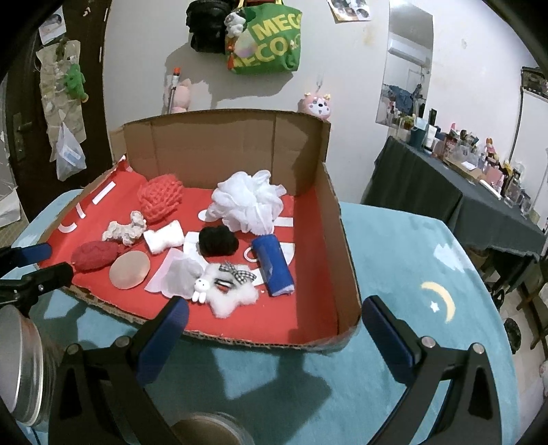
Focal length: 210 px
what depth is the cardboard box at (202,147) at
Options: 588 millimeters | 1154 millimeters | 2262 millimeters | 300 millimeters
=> 300 millimeters
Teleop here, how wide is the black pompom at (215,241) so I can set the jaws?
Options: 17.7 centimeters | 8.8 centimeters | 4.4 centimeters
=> 4.4 centimeters
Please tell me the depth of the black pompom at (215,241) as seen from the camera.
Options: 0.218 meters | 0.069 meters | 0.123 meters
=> 0.218 meters
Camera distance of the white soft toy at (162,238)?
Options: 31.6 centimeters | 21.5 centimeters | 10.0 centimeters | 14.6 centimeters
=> 21.5 centimeters
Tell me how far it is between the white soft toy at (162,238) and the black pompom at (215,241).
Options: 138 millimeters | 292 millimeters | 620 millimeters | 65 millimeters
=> 65 millimeters
